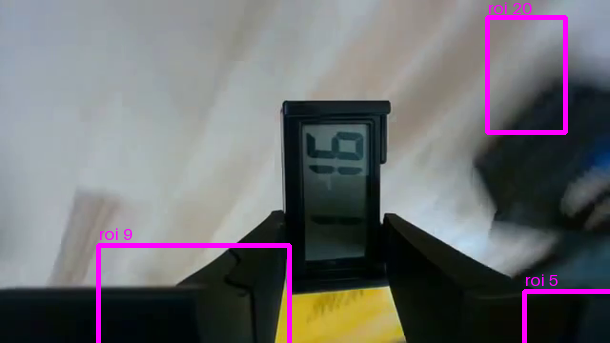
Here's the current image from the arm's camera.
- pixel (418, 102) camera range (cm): 18.7
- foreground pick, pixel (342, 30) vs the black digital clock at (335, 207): black digital clock at (335, 207)
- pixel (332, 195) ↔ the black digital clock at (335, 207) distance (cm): 0.4
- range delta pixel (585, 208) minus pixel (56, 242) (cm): 7.4
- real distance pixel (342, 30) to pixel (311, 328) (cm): 20.7
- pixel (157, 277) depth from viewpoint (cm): 24.2
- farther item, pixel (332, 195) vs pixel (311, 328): pixel (311, 328)
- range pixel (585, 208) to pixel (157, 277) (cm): 36.4
